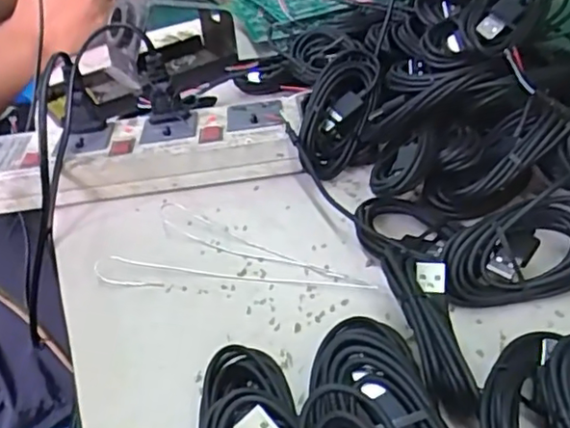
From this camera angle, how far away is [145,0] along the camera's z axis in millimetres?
490

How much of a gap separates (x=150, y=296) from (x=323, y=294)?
0.296 ft

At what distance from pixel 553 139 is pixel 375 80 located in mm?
120

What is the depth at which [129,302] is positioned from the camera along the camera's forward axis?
31.6 centimetres

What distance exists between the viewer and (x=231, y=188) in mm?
390

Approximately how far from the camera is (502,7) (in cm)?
35.7

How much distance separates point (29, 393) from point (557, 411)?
54.5 centimetres

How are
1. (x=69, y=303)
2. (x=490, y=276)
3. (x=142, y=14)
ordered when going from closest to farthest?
(x=490, y=276)
(x=69, y=303)
(x=142, y=14)

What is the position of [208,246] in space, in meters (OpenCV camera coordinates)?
(-0.043, 0.018, 0.343)

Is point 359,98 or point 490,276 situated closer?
point 490,276

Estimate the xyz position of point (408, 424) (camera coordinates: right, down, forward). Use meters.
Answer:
(0.042, 0.072, 0.210)

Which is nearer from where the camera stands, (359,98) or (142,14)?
(359,98)

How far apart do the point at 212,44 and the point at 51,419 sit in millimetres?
421

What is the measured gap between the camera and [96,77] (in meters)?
0.53

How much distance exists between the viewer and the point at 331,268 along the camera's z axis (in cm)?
31.7

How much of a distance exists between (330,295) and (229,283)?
0.05m

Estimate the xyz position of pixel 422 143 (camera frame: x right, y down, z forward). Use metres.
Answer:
(0.073, -0.038, 0.329)

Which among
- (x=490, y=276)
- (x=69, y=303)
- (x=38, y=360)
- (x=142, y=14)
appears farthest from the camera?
(x=38, y=360)

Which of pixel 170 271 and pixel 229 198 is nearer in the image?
pixel 170 271

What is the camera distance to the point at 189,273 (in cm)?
32.4

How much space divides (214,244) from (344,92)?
4.93 inches

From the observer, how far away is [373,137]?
0.36 metres

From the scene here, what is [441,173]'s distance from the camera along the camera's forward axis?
0.33 metres
